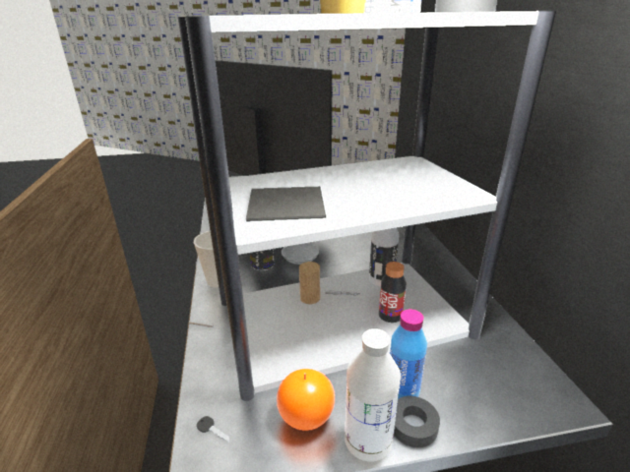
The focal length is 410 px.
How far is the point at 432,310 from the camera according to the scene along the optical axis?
2.460ft

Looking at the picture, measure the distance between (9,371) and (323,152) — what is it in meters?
0.776

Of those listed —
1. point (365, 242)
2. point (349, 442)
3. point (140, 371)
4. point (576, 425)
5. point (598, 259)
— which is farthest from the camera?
point (140, 371)

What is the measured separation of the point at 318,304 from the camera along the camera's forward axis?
770 mm

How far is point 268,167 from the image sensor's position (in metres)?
1.141

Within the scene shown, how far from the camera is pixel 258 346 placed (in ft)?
2.208

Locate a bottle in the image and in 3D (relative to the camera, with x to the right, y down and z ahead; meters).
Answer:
[382, 253], at (0.129, 0.033, 0.782)

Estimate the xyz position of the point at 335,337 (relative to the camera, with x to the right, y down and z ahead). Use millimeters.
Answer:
(34, 172, 689)

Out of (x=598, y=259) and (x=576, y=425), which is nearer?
(x=576, y=425)

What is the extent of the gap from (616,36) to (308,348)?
0.661 meters

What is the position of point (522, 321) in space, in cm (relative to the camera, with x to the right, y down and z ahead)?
(44.6, 18.3, 87.8)

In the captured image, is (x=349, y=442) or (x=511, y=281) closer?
(x=349, y=442)

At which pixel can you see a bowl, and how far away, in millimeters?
(300, 253), 954 millimeters

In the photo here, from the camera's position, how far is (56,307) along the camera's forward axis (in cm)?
95.7

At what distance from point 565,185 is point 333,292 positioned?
0.460m

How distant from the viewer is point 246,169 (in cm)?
116.5

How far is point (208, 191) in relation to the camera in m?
0.676

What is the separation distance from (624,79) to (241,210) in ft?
1.922

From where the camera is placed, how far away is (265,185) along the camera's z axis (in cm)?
65.6
